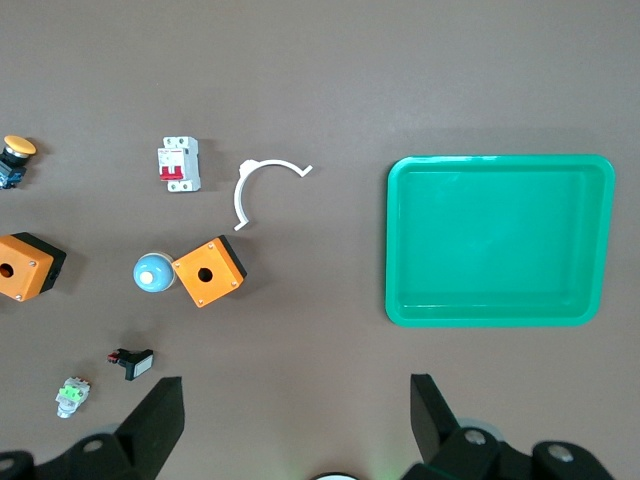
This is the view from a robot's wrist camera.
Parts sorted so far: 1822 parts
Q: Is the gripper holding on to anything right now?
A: No, the gripper's jaws are open and not holding anything.
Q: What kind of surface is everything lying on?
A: Everything is lying on a plain, smooth grey surface.
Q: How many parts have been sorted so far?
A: So far, 1822 parts have been sorted.
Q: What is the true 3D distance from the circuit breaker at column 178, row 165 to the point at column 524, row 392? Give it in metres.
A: 0.664 m
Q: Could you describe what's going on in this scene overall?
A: An empty green tray sits on the right side of a grey surface, while small parts are scattered on the left. These include two orange boxes with black bases, a white breaker with a red switch, a curved white piece, a round blue item and a few other small components. Black gripper fingers reach in from the bottom edge.
